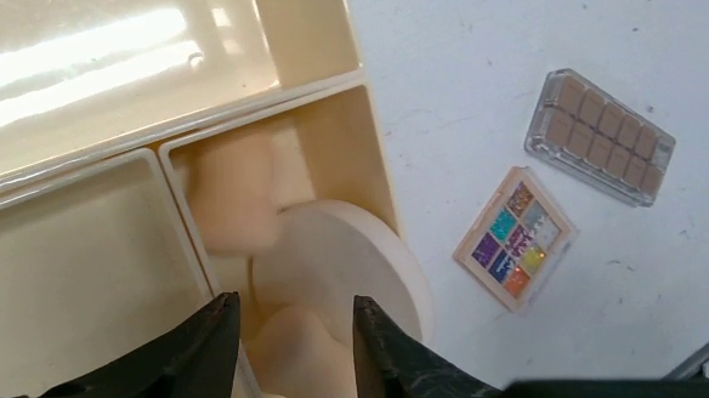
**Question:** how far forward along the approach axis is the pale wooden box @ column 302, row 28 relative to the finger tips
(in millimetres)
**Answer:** 95

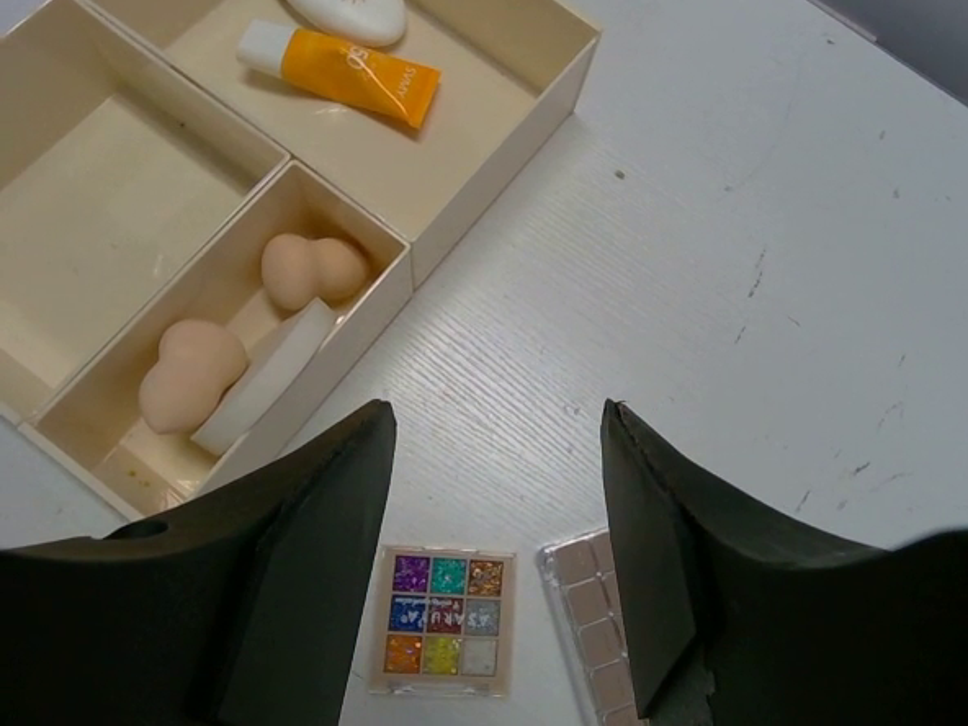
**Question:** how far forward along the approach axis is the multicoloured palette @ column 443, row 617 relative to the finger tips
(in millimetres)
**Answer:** 17

